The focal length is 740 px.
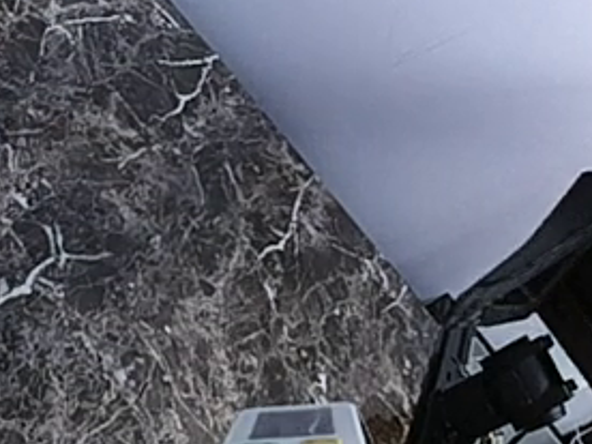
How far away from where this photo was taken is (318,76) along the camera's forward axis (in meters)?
0.87

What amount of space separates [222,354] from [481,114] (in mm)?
441

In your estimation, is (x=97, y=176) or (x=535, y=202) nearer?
(x=97, y=176)

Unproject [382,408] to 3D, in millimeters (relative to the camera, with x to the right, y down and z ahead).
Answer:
(82, 176, 678)

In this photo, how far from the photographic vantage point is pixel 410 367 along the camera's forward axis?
0.76 metres

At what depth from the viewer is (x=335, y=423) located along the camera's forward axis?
17.8 centimetres

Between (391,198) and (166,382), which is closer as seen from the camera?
(166,382)

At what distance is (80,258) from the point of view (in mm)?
495

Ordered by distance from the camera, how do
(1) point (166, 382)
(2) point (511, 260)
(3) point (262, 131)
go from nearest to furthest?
1. (2) point (511, 260)
2. (1) point (166, 382)
3. (3) point (262, 131)

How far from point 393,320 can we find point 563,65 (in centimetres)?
33.7

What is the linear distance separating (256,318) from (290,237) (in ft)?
0.43

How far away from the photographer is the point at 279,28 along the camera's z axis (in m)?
0.86

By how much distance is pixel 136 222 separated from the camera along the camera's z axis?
1.842 feet

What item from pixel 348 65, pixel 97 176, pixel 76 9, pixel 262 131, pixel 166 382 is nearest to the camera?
pixel 166 382

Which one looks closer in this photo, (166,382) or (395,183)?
(166,382)

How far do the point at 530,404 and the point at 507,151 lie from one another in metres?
0.31

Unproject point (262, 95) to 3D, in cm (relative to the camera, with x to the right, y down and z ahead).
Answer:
(-4.1, -15.6, 89.8)

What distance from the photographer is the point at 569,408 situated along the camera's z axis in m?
0.95

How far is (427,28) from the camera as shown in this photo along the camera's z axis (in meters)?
0.80

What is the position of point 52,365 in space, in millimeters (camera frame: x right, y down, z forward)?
(-147, 89, 429)

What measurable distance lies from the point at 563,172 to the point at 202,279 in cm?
46.0

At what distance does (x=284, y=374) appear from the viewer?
598mm
